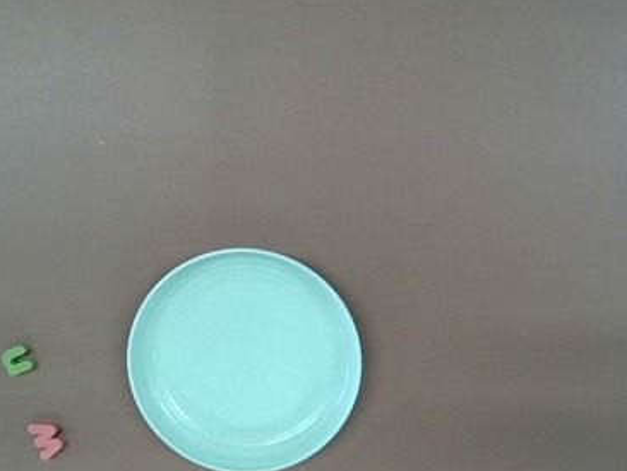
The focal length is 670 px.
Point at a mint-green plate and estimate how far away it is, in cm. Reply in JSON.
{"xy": [244, 363], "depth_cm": 58.3}
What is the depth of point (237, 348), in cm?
58.0
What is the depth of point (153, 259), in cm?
57.2
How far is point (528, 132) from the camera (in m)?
0.546
